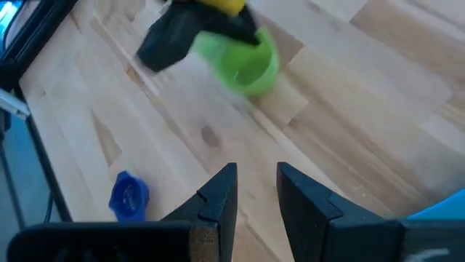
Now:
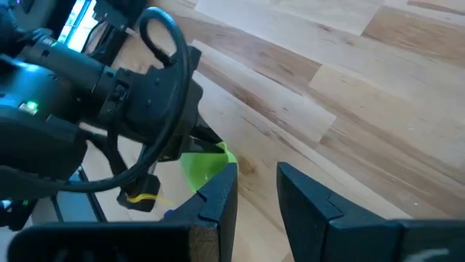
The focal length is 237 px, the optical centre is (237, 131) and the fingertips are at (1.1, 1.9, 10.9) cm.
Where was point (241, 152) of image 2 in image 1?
[208, 123]
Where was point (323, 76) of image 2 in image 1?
[304, 58]
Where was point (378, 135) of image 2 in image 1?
[343, 125]
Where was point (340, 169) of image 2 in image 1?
[302, 153]
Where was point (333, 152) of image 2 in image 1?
[299, 135]
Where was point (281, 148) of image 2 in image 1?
[249, 125]
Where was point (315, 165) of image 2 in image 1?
[279, 147]
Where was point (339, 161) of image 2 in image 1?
[303, 145]
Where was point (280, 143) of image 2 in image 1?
[249, 119]
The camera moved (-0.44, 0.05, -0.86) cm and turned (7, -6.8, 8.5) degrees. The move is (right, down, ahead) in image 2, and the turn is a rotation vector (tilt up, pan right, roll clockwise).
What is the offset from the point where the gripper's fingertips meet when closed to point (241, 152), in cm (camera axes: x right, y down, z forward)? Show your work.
In image 1: (208, 123)
Lens distortion: small
With the camera's turn undone = (208, 123) rotated by (-7, 6.8, -8.5) degrees = (237, 154)
Parallax in x = 237 − 241 = -4 px, too small to triangulate
Depth by eye ≈ 30.8 cm
Right of the camera = (x − centre x) × depth ÷ focal length = (241 − 237) × 30.8 ÷ 237 = 0.5 cm
Down from the camera = (y − centre y) × depth ÷ focal length = (152 − 131) × 30.8 ÷ 237 = 2.7 cm
Offset = (right, down, depth) − fingertips = (0.5, 2.7, 30.8) − (1.1, 1.9, 10.9) = (-0.6, 0.8, 19.9) cm
Between the fingers? no
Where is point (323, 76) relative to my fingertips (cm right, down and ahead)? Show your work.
In image 1: (304, 58)
Lens distortion: small
With the camera's turn undone = (304, 58) rotated by (-7, 6.8, -8.5) degrees = (323, 75)
Parallax in y = 75 − 76 = -1 px, too small to triangulate
Depth by eye ≈ 27.1 cm
Right of the camera = (x − centre x) × depth ÷ focal length = (323 − 237) × 27.1 ÷ 237 = 9.8 cm
Down from the camera = (y − centre y) × depth ÷ focal length = (76 − 131) × 27.1 ÷ 237 = -6.3 cm
Offset = (right, down, depth) − fingertips = (9.8, -6.3, 27.1) − (1.1, 1.9, 10.9) = (8.7, -8.2, 16.2) cm
Between the fingers? no
